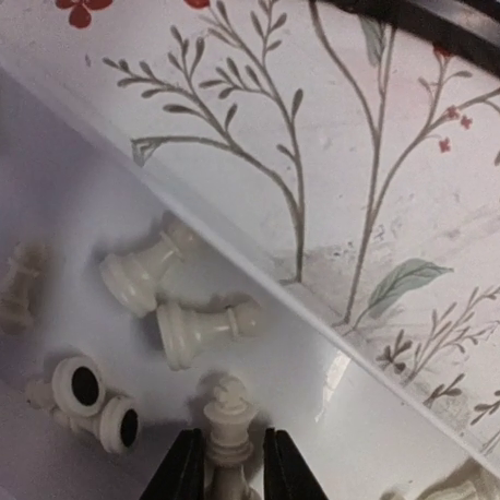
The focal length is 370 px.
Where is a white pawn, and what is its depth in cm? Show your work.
Location: (132, 275)
Edges: (117, 299), (182, 222)
Size in pixels = √((182 − 117)² + (299 − 222)²) = 101 px
True size ≈ 2.3 cm
Distance = focal length × true size ÷ size in pixels = 370 × 2.3 ÷ 101 = 8.4 cm
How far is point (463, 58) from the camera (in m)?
0.08
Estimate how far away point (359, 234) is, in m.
0.09
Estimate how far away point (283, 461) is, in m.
0.07
